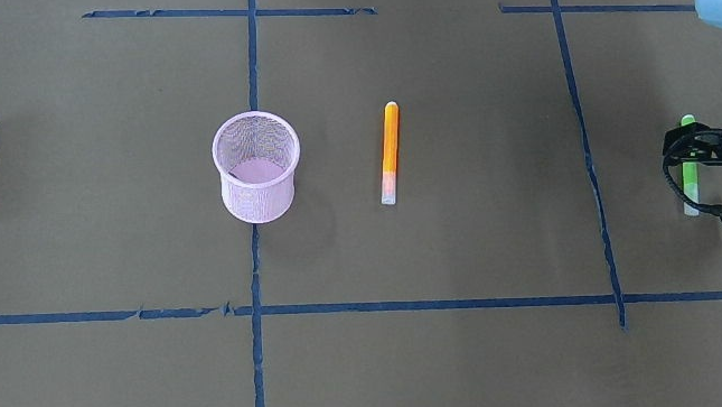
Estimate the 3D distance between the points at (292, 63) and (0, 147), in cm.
36.2
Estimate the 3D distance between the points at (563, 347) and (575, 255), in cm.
11.3
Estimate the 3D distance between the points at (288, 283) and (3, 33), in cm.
48.4
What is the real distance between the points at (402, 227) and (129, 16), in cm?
44.1
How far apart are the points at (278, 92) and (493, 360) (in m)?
0.405
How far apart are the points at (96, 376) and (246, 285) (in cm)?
18.2
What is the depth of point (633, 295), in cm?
86.0
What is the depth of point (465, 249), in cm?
87.9
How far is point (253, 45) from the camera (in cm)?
97.3
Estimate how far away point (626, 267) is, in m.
0.878
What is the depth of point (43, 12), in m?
0.980
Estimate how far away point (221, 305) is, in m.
0.837
